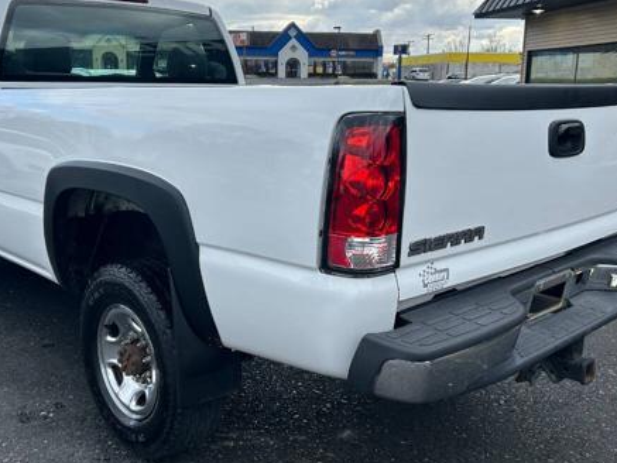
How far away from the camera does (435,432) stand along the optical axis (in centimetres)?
331

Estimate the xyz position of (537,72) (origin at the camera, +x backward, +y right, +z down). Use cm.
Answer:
(-2025, 662, -462)

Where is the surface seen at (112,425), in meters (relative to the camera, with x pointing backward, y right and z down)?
(-3.00, -0.87, 0.86)

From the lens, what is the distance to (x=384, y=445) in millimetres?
3178

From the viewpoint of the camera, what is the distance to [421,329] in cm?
214

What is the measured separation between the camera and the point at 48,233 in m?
3.14

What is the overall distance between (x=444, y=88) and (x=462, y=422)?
189 centimetres

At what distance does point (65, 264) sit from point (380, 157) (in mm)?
1919

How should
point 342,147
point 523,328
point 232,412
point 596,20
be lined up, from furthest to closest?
point 596,20 → point 232,412 → point 523,328 → point 342,147

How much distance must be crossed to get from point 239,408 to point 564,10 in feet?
59.5

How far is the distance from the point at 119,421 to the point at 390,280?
59.7 inches

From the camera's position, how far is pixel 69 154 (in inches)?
116

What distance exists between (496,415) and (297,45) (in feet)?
171

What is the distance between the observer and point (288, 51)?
51902 mm

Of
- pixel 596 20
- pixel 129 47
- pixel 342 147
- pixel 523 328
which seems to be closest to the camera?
pixel 342 147

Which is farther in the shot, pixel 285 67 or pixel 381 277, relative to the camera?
pixel 285 67

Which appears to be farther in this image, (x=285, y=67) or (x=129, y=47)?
(x=285, y=67)

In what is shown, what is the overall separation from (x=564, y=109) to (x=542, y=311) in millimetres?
795

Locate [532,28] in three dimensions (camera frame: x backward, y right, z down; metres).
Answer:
(-20.11, 6.46, -5.86)

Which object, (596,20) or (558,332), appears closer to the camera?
(558,332)

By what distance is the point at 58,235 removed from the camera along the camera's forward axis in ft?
10.5

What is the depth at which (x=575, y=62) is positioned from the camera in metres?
18.6

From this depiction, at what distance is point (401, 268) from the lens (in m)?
2.17
